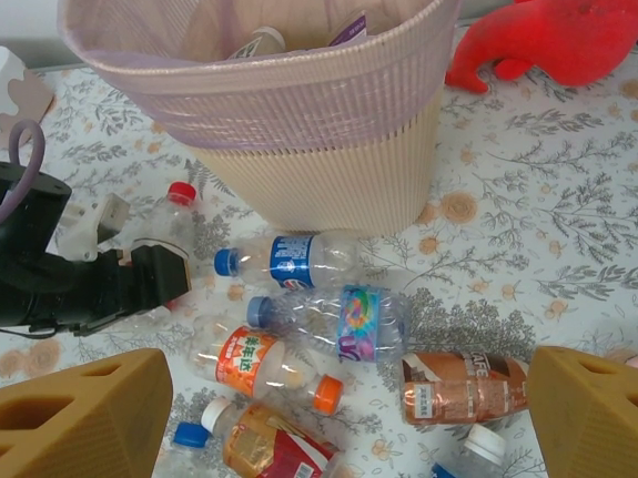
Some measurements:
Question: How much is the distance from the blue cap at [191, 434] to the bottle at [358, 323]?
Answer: 18.8 centimeters.

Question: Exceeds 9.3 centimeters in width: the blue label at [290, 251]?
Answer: No.

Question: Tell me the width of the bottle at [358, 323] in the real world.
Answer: 6.3 centimeters.

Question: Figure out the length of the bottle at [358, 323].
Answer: 15.9 centimeters.

